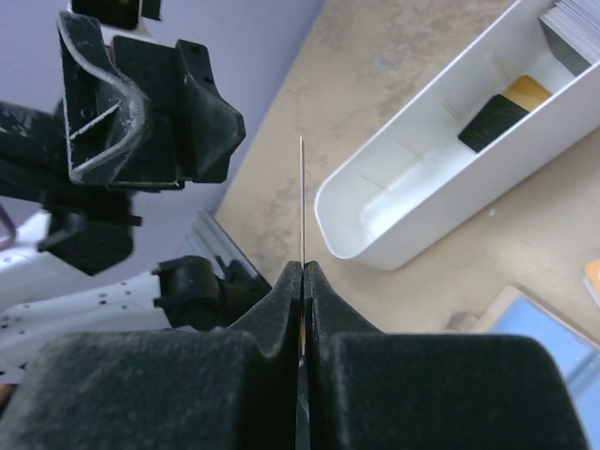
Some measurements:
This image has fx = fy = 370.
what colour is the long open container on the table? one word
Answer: White
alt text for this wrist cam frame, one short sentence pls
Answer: A gripper's dark jaws over a tabletop with an open container, and another robot arm at the left.
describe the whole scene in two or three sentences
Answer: The view looks down past dark gripper jaws at a light tan tabletop. A long open container sits at the upper right with a few flat items inside, and a flat blue item lies at the lower right. On the left, blurry black and white robot hardware reaches in, with a pale purplish surface behind it.
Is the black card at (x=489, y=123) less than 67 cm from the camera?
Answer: Yes
